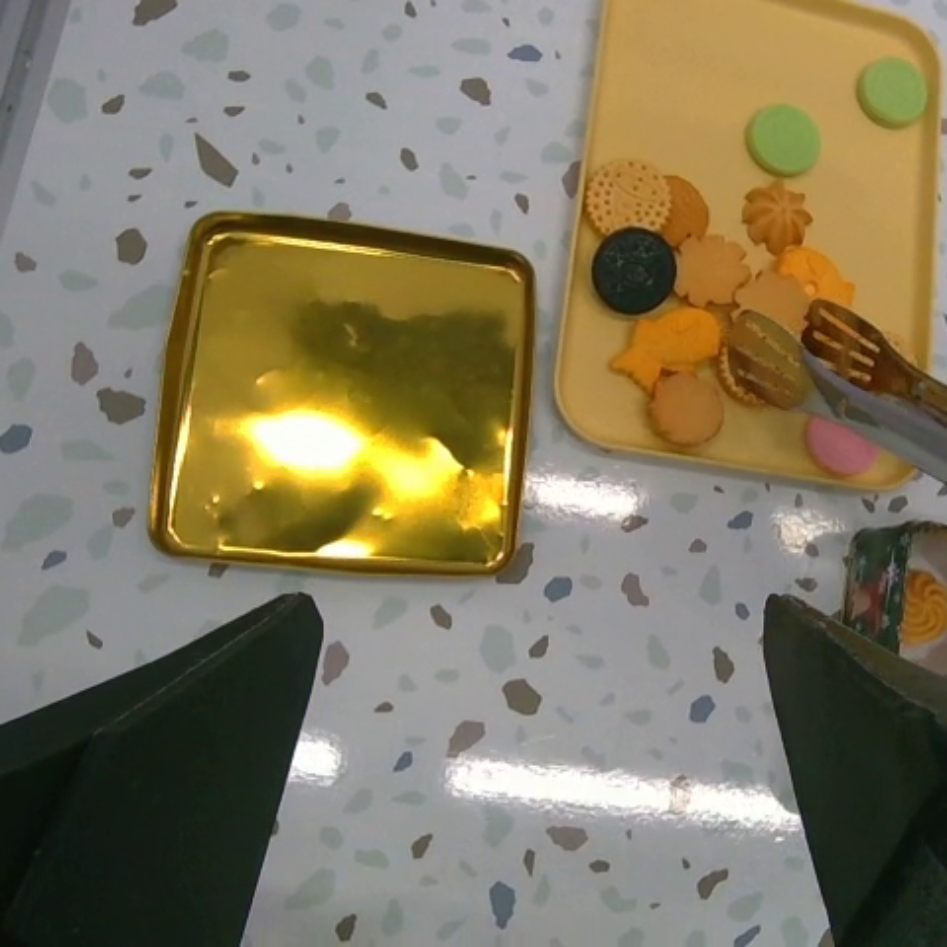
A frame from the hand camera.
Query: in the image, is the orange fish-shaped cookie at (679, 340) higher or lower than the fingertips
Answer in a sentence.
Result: In the image, the orange fish-shaped cookie at (679, 340) appears higher than the fingertips.
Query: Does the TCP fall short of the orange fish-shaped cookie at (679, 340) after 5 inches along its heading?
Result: yes
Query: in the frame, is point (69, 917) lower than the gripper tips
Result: Yes.
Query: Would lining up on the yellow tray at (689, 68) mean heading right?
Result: yes
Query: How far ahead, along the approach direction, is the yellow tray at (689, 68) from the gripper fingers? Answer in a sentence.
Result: The forward distance from the fingertips along the tool axis to the yellow tray at (689, 68) is 16.1 inches.
